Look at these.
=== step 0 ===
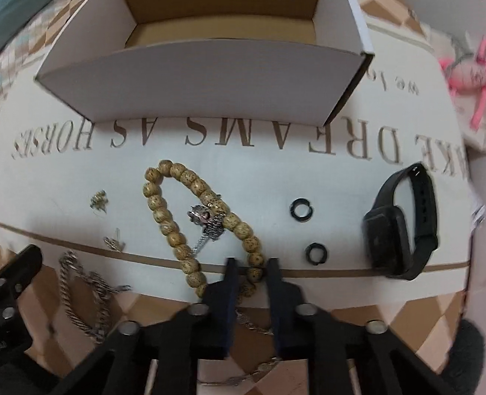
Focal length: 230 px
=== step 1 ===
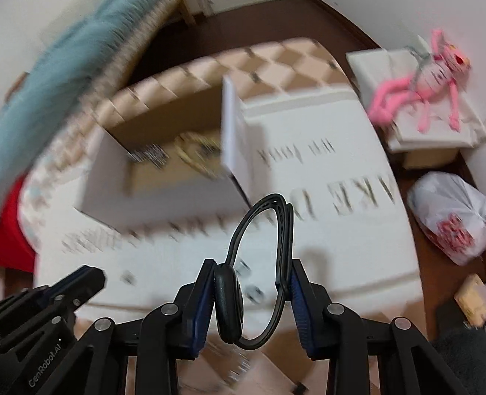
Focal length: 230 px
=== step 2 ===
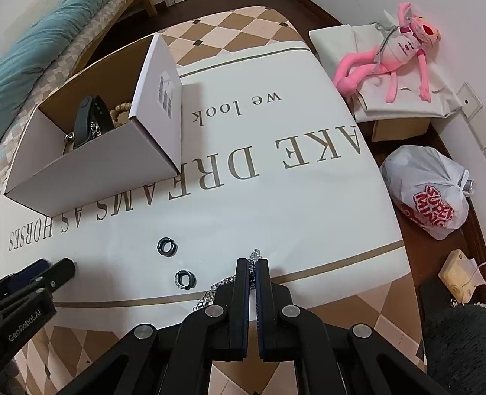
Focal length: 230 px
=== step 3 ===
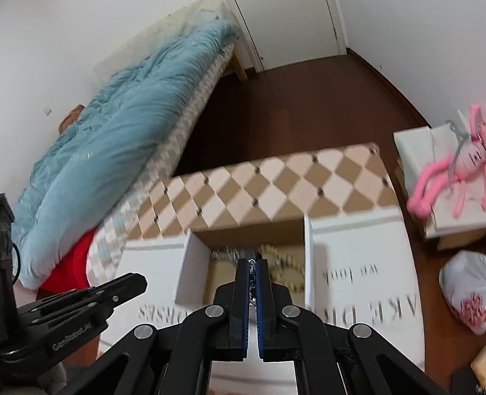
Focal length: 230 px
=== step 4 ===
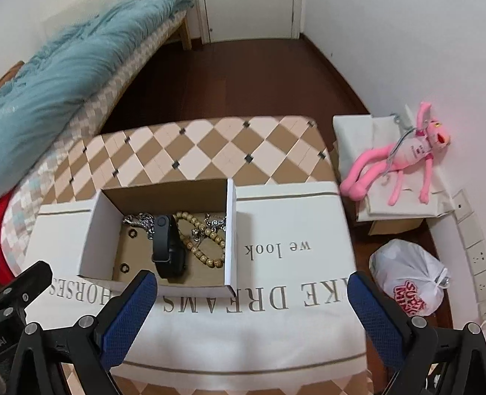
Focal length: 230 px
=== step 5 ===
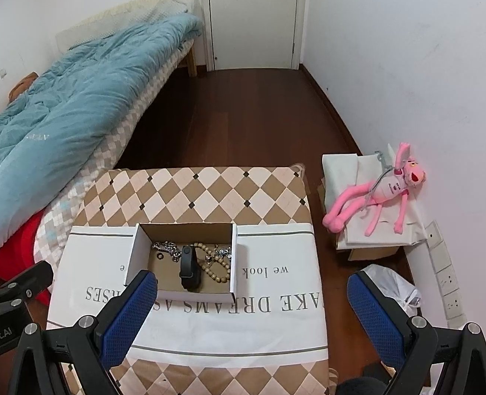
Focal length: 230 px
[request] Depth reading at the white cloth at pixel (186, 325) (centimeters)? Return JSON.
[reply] {"estimate_cm": 33.7}
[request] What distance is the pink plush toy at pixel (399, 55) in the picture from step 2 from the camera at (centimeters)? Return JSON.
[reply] {"estimate_cm": 44.7}
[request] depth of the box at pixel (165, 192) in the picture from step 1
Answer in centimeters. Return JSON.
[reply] {"estimate_cm": 18.2}
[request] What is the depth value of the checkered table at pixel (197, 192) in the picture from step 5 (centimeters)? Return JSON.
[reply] {"estimate_cm": 51.4}
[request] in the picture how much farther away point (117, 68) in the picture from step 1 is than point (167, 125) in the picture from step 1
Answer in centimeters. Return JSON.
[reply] {"estimate_cm": 33.0}
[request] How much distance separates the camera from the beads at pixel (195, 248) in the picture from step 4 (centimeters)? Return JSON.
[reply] {"estimate_cm": 27.6}
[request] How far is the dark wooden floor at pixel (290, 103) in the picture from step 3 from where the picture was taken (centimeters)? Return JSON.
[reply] {"estimate_cm": 146.4}
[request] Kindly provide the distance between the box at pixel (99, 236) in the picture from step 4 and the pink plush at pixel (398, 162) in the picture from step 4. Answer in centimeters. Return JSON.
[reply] {"estimate_cm": 80.3}
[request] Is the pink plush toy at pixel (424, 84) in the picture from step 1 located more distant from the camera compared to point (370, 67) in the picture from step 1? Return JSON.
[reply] {"estimate": false}
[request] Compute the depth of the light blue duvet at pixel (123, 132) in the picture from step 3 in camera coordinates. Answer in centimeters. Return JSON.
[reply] {"estimate_cm": 58.0}
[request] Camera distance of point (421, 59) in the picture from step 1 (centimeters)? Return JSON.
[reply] {"estimate_cm": 48.1}
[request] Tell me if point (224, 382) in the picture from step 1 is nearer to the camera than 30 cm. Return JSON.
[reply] {"estimate": true}
